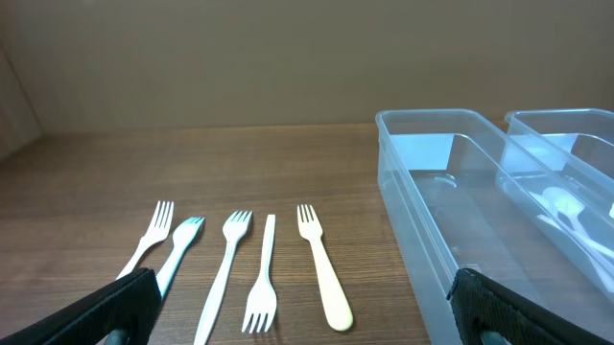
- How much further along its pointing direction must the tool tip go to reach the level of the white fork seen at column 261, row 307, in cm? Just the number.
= 12.5
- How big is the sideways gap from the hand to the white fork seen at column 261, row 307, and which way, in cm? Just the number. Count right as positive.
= -4.1
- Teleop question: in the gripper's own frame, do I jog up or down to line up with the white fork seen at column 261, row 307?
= down
